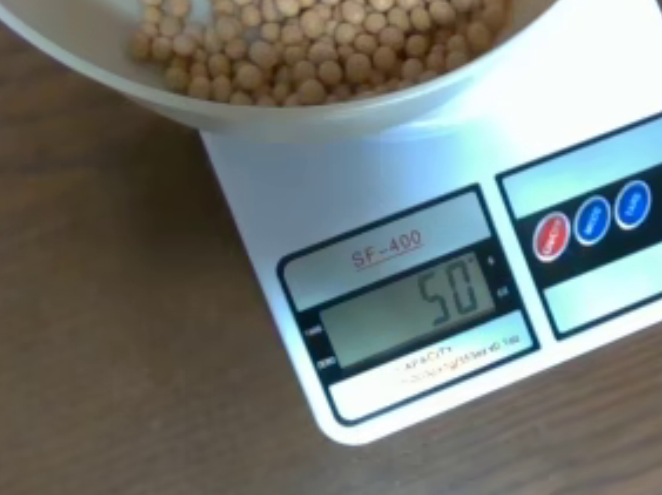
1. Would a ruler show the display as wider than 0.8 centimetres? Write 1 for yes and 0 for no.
1
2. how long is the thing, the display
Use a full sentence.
The longest side of the display is approximately 5.1 centimetres.
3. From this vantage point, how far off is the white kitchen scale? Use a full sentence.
Along the camera's viewing axis, the white kitchen scale is 24.0 centimetres out.
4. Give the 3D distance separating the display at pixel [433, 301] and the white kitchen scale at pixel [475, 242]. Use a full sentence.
The distance from the display at pixel [433, 301] to the white kitchen scale at pixel [475, 242] is 2.3 centimetres.
